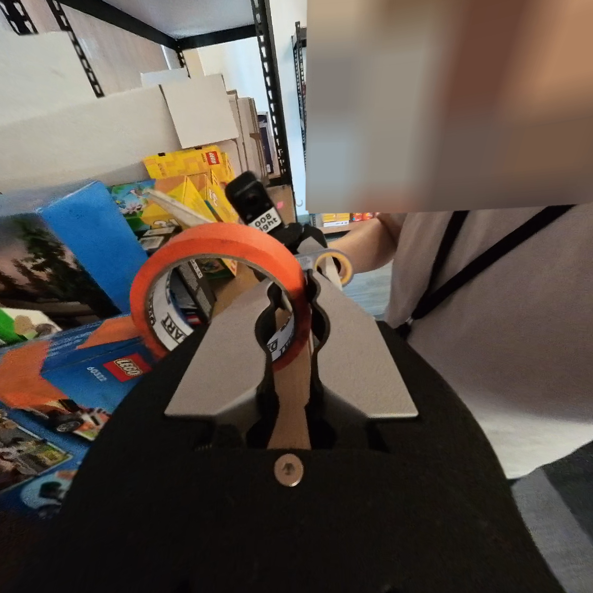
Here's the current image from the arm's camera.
The distance between the lens and the point at column 30, row 424 is 16.0 cm.
In camera coordinates, the point at column 422, row 451 has a depth of 5.6 cm.
The image puts the point at column 94, row 131 at a depth of 39.7 cm.
The range from the camera to the point at column 318, row 317 is 10.2 cm.
Depth-wise, the point at column 339, row 248 exceeds the point at column 553, row 265 by 22.8 cm.
The actual distance between the point at column 94, row 131 and the point at column 422, row 451 is close to 57.3 cm.
From the lens, the point at column 574, row 453 is about 113.4 cm away.
